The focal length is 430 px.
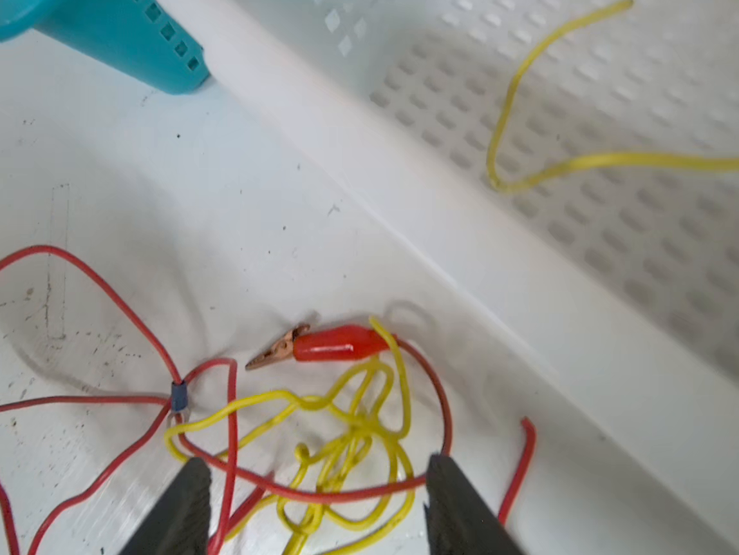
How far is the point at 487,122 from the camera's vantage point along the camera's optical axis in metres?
0.187

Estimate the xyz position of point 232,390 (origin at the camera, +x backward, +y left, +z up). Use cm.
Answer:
(-19.1, 6.2, -4.6)

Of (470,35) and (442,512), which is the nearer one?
(442,512)

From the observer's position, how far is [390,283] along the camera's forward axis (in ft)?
0.618

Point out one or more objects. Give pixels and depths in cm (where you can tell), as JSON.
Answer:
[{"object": "red cable", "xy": [46, 247]}, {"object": "yellow cable", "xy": [342, 453]}, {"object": "red clip", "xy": [335, 343], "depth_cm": 17.9}]

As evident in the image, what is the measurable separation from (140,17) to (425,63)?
12.5 centimetres

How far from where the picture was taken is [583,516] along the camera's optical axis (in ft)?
0.540

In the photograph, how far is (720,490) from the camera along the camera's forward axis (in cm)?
7.1

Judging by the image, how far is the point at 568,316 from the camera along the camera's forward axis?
0.249 feet

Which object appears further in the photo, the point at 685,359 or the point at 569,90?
the point at 569,90

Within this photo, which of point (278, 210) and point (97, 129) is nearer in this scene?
point (278, 210)

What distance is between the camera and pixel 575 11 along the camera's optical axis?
0.189 metres

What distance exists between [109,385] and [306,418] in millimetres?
102

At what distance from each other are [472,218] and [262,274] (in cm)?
13.7

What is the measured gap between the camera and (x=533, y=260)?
0.078m

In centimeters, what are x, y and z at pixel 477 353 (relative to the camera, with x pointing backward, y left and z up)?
(-17.8, -4.1, -2.6)

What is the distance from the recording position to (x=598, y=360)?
74mm
